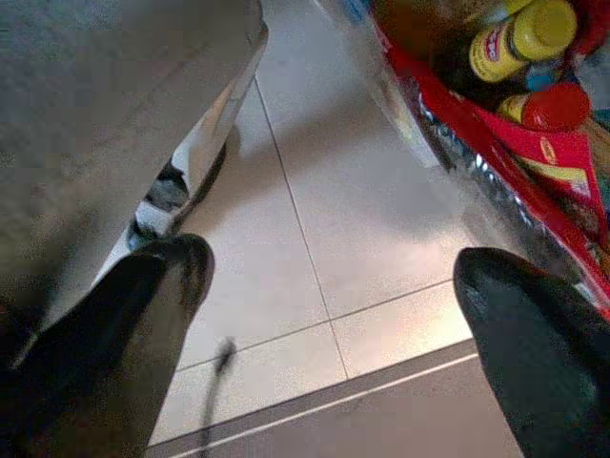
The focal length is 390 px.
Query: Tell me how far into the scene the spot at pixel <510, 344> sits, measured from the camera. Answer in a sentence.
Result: It's roughly 3.0 inches from the lens.
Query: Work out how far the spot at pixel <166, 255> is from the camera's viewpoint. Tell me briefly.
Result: Maybe 3.1 inches.
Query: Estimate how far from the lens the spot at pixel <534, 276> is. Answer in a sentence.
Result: That's 3.0 inches.
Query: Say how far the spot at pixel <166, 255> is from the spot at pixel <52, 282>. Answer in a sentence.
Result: My estimate is 0.9 inches.
